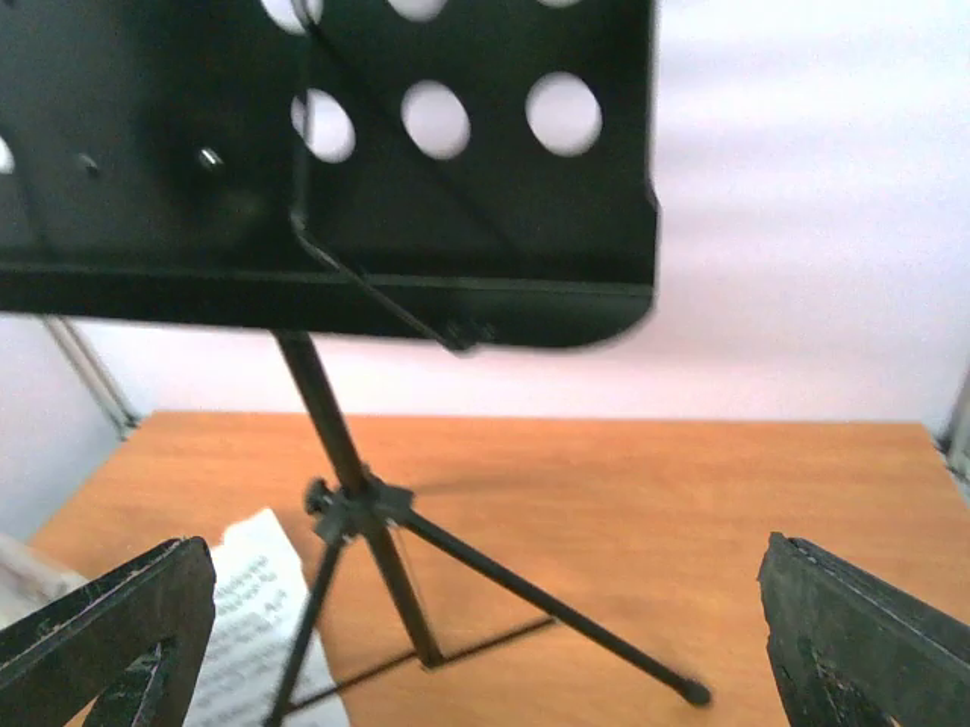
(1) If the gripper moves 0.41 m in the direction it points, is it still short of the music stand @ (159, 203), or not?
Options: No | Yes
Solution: No
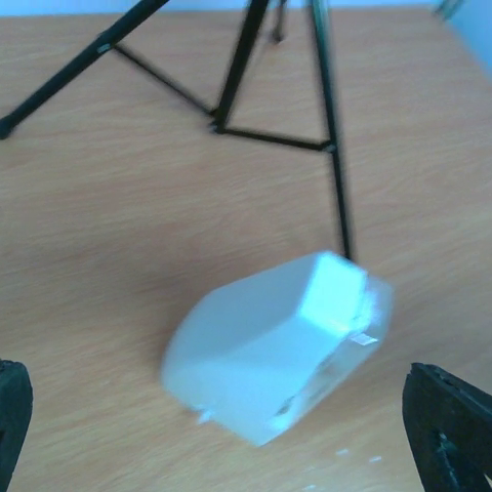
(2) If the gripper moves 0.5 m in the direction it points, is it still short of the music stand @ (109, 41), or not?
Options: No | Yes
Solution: No
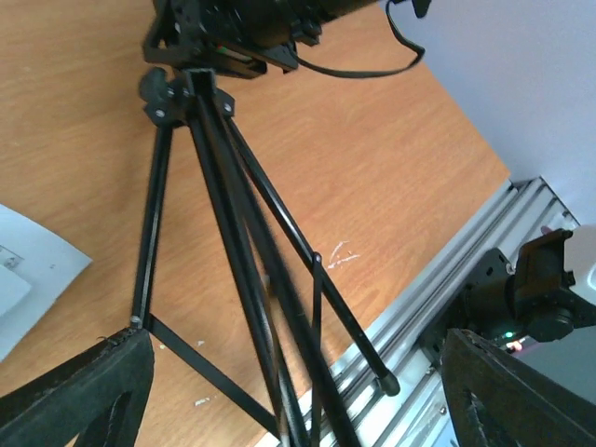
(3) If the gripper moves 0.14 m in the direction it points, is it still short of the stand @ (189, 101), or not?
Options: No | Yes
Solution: Yes
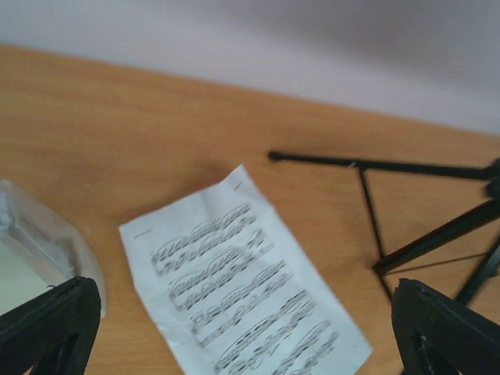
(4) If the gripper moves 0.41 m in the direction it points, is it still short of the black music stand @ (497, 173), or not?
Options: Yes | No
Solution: No
